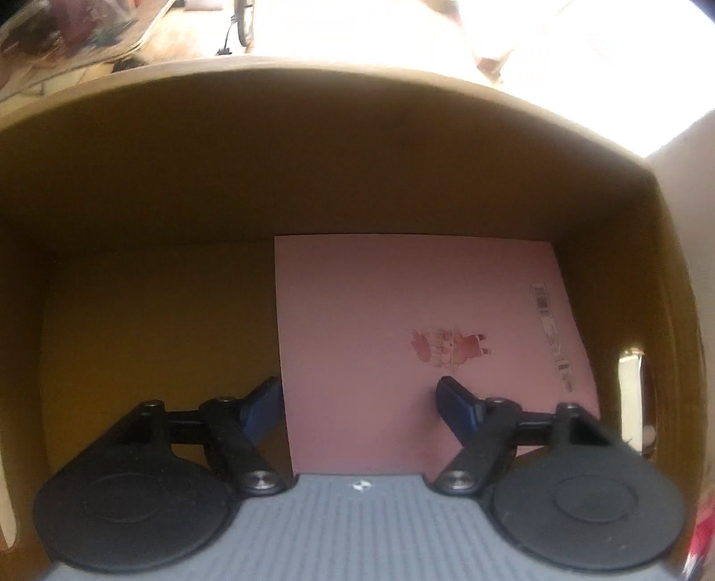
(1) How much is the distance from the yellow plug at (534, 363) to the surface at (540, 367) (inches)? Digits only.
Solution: not in this picture
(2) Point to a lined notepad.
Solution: no lined notepad in view
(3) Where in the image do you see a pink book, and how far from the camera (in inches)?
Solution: (402, 322), 6 inches
